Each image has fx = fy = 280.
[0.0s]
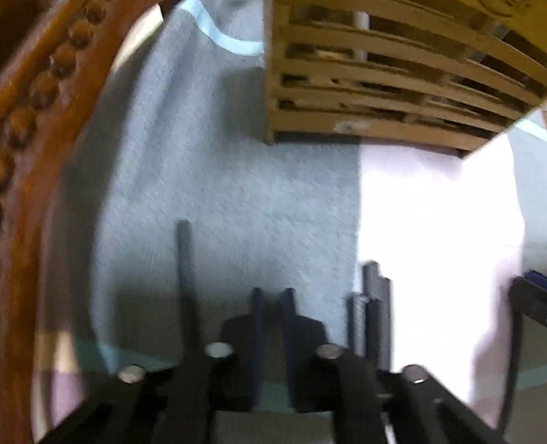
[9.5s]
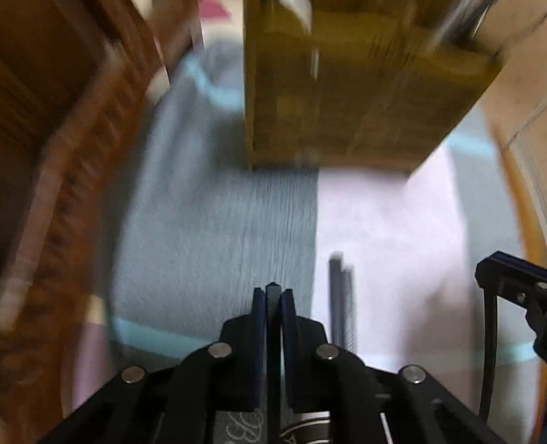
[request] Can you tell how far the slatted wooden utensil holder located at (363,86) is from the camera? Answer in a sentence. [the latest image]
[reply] The slatted wooden utensil holder located at (363,86) has a depth from the camera of 10.9 cm.
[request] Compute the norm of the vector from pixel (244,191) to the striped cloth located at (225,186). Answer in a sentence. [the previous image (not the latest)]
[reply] A straight line from pixel (244,191) to the striped cloth located at (225,186) would be 1.0 cm long.
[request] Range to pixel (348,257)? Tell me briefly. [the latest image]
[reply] Along the camera's viewing axis, pixel (348,257) is 16.8 cm out.
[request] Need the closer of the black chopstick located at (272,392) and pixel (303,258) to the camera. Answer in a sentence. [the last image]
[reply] Of pixel (303,258) and the black chopstick located at (272,392), the one nearer the lens is the black chopstick located at (272,392).
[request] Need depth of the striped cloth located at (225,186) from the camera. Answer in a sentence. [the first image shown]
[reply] The depth of the striped cloth located at (225,186) is 14.6 cm.
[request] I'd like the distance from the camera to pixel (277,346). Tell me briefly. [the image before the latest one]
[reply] Pixel (277,346) has a depth from the camera of 12.9 cm.
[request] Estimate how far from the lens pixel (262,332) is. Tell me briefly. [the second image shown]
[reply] Pixel (262,332) lies at roughly 9.4 cm from the camera.
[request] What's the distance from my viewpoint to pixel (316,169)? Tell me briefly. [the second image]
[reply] Along the camera's viewing axis, pixel (316,169) is 18.9 cm out.
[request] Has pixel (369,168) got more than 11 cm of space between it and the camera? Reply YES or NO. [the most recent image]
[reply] YES
